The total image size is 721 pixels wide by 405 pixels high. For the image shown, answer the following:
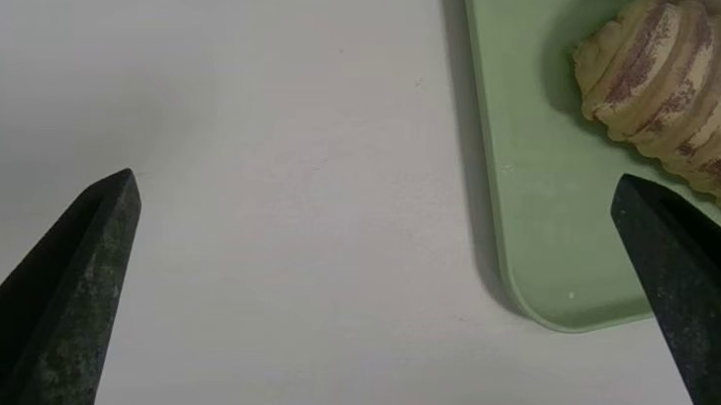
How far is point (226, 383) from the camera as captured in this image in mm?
255

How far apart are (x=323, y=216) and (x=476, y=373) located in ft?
0.319

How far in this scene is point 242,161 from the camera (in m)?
0.257

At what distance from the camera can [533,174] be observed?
288 millimetres

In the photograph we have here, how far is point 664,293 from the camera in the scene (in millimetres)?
109

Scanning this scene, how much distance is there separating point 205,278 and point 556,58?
181 mm

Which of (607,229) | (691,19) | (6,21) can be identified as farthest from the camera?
(607,229)

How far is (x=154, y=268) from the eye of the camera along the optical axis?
0.248 meters

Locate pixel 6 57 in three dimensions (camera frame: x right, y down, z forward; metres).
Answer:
(-0.135, -0.055, 0.235)

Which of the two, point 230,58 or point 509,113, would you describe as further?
point 509,113

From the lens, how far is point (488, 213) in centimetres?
28.5

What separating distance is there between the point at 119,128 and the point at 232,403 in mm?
119

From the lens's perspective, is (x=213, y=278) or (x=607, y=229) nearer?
(x=213, y=278)

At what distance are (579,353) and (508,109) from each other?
11.6 centimetres

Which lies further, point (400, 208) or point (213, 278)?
point (400, 208)

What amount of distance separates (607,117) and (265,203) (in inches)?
5.85

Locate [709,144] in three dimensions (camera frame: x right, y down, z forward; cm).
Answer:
(14.3, -2.4, 26.9)

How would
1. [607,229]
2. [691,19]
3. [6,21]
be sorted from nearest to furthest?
[6,21] < [691,19] < [607,229]

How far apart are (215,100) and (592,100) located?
0.515 feet

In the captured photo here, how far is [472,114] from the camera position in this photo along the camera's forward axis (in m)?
0.283

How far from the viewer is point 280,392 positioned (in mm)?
260

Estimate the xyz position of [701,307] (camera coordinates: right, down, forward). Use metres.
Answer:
(0.051, 0.016, 0.097)

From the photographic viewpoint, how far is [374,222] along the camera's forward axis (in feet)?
0.889
